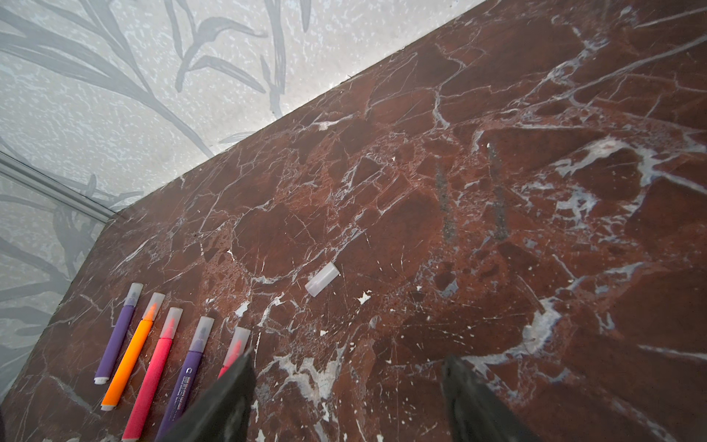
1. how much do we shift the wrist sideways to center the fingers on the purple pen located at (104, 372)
Left by 33.1 centimetres.
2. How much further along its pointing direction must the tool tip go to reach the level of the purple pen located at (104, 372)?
About 15.2 centimetres.
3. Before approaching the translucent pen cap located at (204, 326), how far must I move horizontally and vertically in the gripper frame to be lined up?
Left by 17.1 centimetres, down by 14.9 centimetres.
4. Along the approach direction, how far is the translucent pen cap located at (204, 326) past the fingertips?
About 15.2 centimetres.
